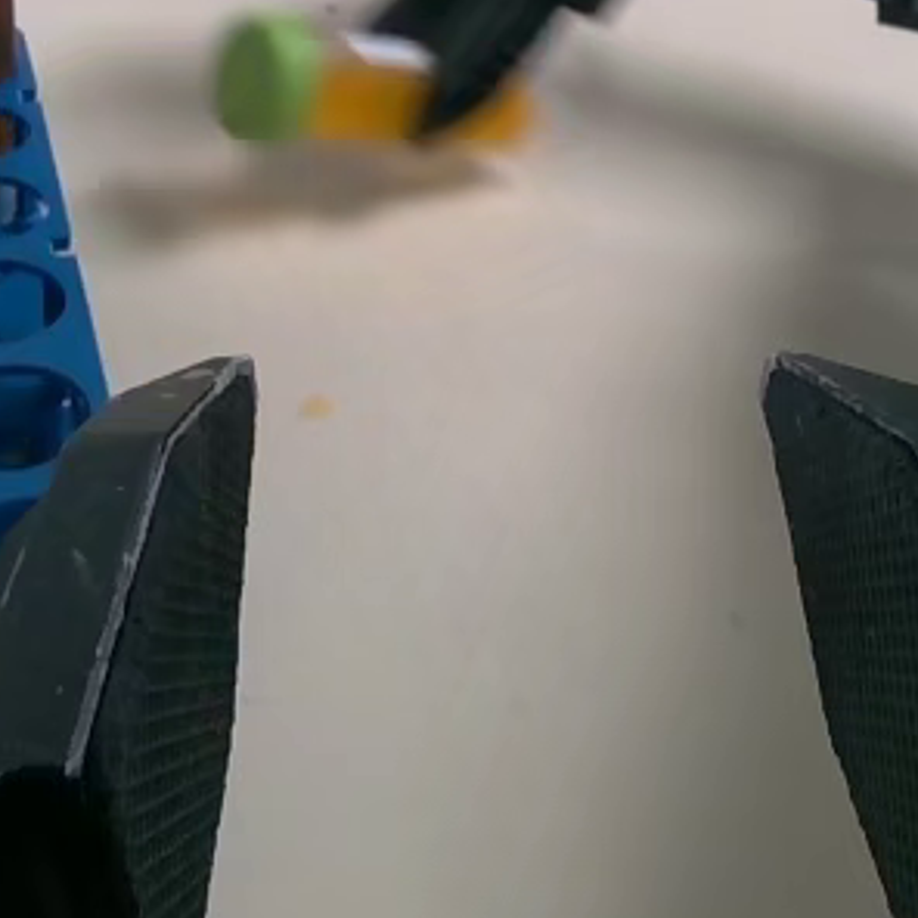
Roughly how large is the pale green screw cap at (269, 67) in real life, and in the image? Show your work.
Physical size ≈ 3.3 cm
Opposite edges: (269, 17), (269, 141)
Size in pixels = 141 − 17 = 124 px
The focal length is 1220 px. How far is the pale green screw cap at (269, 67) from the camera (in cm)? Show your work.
Distance from the camera = focal length × physical size / size in pixels = 1220 × 3.3 / 124 = 32.5 cm
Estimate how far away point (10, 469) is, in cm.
22.4
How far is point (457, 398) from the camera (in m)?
0.304
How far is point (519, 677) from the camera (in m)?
0.237
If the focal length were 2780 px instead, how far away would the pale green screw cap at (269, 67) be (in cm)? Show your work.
Distance from the camera = focal length × physical size / size in pixels = 2780 × 3.3 / 124 = 74.0 cm
